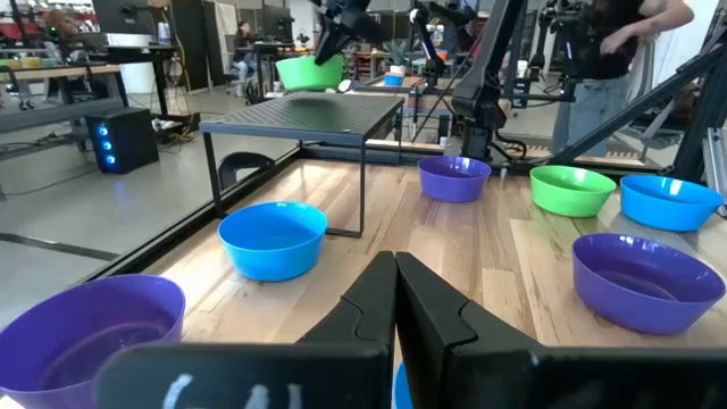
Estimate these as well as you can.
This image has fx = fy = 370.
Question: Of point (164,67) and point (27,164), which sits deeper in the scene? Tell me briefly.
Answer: Point (164,67) is further.

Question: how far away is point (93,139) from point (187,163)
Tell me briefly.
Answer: Straight line: 0.75 m.

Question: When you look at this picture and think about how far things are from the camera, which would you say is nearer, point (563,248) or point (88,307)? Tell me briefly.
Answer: Point (88,307) is in front.

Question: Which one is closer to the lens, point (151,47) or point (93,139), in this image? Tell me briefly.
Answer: Point (93,139), I think.

